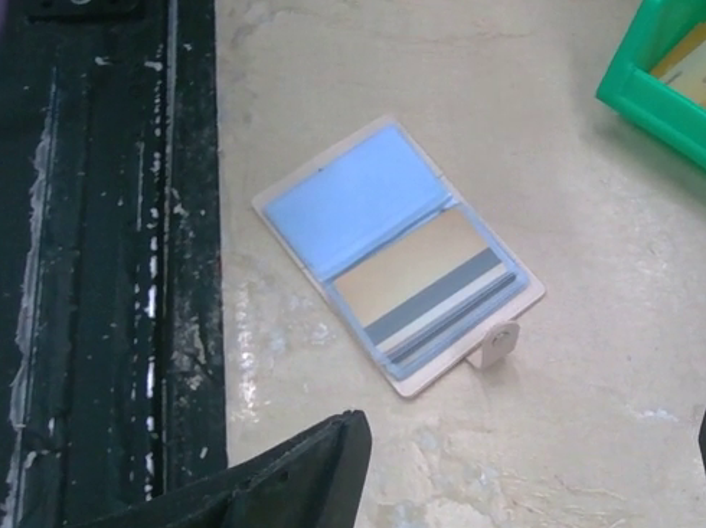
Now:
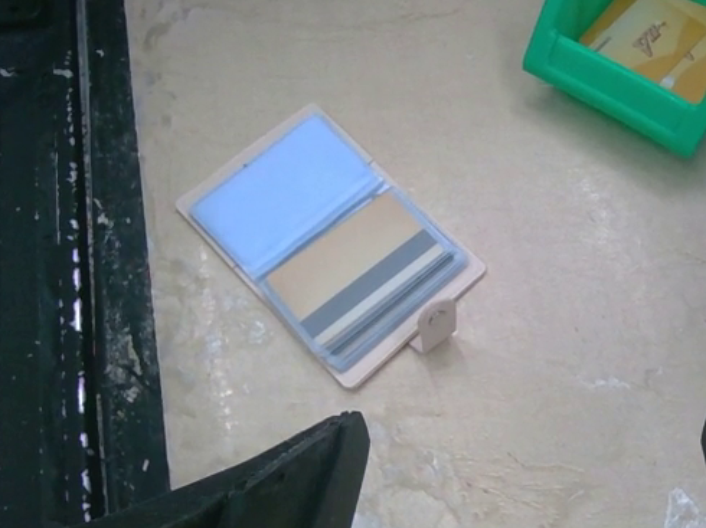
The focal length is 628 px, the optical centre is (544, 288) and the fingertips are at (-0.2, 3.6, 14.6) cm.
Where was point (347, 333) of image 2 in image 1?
[409, 343]
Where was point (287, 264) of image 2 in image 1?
[354, 269]
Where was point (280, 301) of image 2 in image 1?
[345, 305]
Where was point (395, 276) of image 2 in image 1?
[458, 292]
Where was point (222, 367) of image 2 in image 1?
[284, 365]
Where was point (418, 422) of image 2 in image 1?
[469, 436]
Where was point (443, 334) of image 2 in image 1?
[501, 353]
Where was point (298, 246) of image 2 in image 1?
[366, 253]
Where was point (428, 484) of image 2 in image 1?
[475, 498]
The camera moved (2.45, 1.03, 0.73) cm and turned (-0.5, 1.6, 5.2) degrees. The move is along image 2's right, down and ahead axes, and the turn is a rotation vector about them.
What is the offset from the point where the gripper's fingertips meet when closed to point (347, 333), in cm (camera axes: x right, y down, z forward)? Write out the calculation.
In image 1: (409, 343)
Lens distortion: small
Corrected for the turn = (409, 343) rotated by (0.5, -1.6, -5.2) degrees = (396, 351)
Disparity in x = 396 - 347 = 49 px
Pixels from centre = 396 - 544 = -148 px
Depth = (focal length * move right - pixels from centre * move ahead) / disparity = (628 * 2.45 - (-148) * 0.73) / 49 = (1538.6 - (-108.04)) / 49 = 1646.64 / 49 = 33.6 cm
Right of the camera = (x - centre x) * depth / focal length = (347 - 544) * 33.6 / 628 = -10.5 cm
Down from the camera = (y - centre y) * depth / focal length = (333 - 288) * 33.6 / 628 = 2.4 cm
From the fingertips = (right, down, depth) - fingertips = (-10.5, 2.4, 33.6) - (-0.2, 3.6, 14.6) = (-10.3, -1.2, 19.0) cm
Between the fingers? no
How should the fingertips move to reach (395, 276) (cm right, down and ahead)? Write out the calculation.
In image 1: (458, 292)
Lens distortion: small
Corrected for the turn = (458, 292) rotated by (0.5, -1.6, -5.2) degrees = (441, 295)
Disparity in x = 441 - 395 = 46 px
Pixels from centre = 441 - 544 = -103 px
Depth = (focal length * move right - pixels from centre * move ahead) / disparity = (628 * 2.45 - (-103) * 0.73) / 46 = (1538.6 - (-75.19)) / 46 = 1613.79 / 46 = 35.1 cm
Right of the camera = (x - centre x) * depth / focal length = (395 - 544) * 35.1 / 628 = -8.3 cm
Down from the camera = (y - centre y) * depth / focal length = (276 - 288) * 35.1 / 628 = -0.7 cm
From the fingertips = (right, down, depth) - fingertips = (-8.3, -0.7, 35.1) - (-0.2, 3.6, 14.6) = (-8.1, -4.3, 20.5) cm
Between the fingers? no
